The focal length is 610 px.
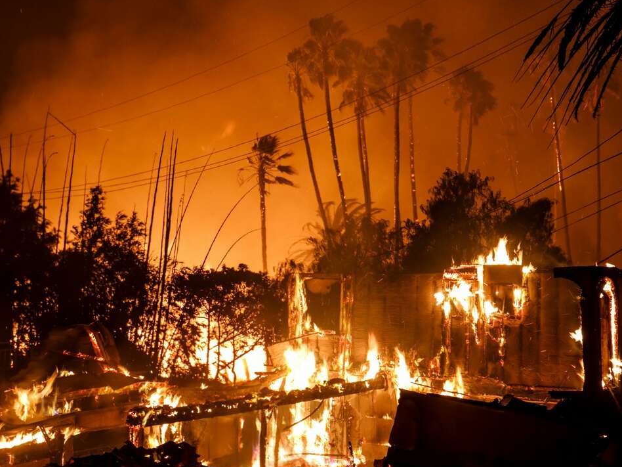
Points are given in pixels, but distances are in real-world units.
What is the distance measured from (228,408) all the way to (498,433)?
5.30 m

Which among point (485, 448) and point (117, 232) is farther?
point (117, 232)

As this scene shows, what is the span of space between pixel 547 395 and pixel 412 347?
17.4 feet

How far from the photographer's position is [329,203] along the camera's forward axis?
42.7 meters

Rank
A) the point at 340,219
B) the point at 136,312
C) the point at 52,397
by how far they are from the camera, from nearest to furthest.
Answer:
the point at 52,397 → the point at 136,312 → the point at 340,219

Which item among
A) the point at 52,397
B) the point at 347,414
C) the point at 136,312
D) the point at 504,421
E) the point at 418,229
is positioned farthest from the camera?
the point at 418,229

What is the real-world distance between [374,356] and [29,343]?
36.4ft

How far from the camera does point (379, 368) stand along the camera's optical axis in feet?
61.3

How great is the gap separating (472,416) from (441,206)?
23649 millimetres

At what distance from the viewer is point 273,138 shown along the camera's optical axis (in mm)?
40168

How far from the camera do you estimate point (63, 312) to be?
1897 centimetres

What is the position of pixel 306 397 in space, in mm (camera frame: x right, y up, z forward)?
(-88, -3264, 12258)

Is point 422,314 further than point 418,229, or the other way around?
point 418,229

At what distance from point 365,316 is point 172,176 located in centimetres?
813

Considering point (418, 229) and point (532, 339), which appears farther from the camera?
point (418, 229)

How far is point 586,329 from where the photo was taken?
38.8 ft

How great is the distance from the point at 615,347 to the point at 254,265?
30.8 metres

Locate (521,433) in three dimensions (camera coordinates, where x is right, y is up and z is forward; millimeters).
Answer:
(2320, -2203, 6869)

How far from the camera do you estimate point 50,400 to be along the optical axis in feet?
41.9

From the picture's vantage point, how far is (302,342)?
21707 millimetres

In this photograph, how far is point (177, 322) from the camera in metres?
20.7

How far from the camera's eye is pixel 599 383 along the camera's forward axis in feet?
37.4

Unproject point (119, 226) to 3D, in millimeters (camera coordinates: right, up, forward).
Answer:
(-6324, 217, 20015)
